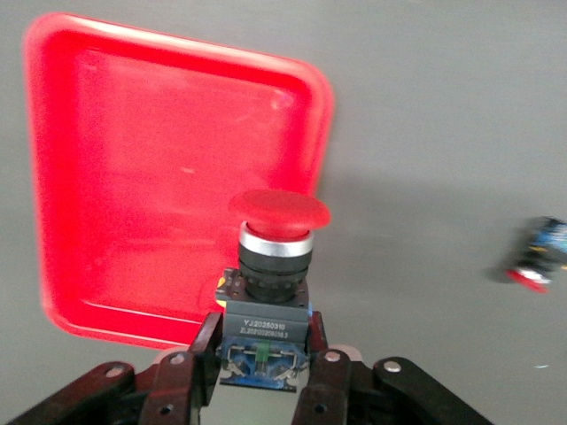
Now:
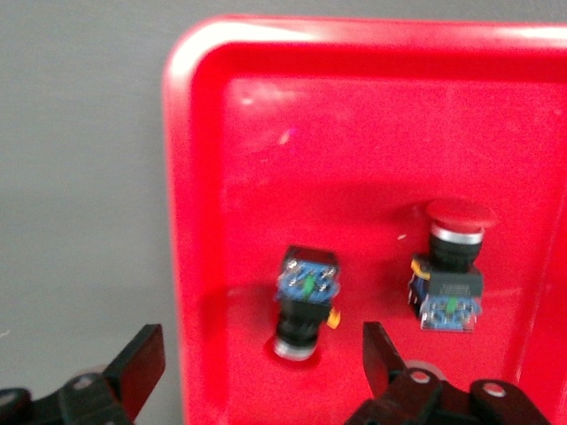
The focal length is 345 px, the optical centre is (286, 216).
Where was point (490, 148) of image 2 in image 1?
[246, 122]
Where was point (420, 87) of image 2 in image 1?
[202, 76]
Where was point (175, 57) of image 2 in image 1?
[34, 31]
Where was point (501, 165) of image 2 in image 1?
[254, 134]
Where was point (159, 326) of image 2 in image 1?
on the gripper
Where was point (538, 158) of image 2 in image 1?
[276, 133]
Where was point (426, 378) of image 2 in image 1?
on the gripper
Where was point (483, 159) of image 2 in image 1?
[242, 129]
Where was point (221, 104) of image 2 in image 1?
[75, 65]
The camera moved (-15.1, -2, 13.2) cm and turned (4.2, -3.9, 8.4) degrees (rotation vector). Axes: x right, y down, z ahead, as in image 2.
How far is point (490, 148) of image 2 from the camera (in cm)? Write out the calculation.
In image 1: (246, 122)
Lens distortion: small
Without the rotation = (246, 122) rotated by (-4.2, 3.9, -8.4) degrees = (259, 154)
Shift in x = 259 − 490 = -231 px
Pixels from centre = 259 − 286 = -27 px
Depth = (focal length × move right − pixels from centre × move ahead) / shift = (345 × (-15.1) − (-27) × 13.2) / (-231) = (-5209.5 − (-356.4)) / (-231) = -4853.1 / (-231) = 21.0 cm
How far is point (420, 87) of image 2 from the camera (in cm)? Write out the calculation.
In image 1: (202, 76)
Lens distortion: small
Without the rotation = (202, 76) rotated by (-4.2, 3.9, -8.4) degrees = (211, 118)
Shift in x = 211 − 420 = -209 px
Pixels from centre = 211 − 286 = -75 px
Depth = (focal length × move right − pixels from centre × move ahead) / shift = (345 × (-15.1) − (-75) × 13.2) / (-209) = (-5209.5 − (-990)) / (-209) = -4219.5 / (-209) = 20.2 cm
